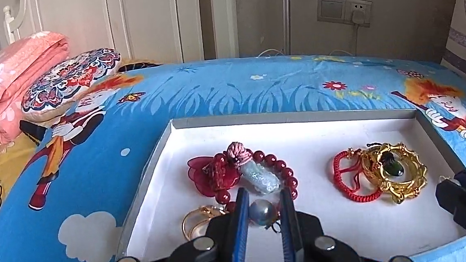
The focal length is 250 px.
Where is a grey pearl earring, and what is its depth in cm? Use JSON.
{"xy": [263, 213], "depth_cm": 12.0}
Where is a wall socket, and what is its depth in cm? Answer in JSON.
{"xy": [343, 10], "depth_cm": 70.8}
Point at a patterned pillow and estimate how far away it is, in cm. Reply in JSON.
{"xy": [69, 78], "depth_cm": 52.8}
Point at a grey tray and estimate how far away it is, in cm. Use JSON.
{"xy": [330, 114], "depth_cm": 26.7}
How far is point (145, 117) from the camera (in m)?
0.324
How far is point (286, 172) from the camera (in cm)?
22.2
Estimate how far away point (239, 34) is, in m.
0.809
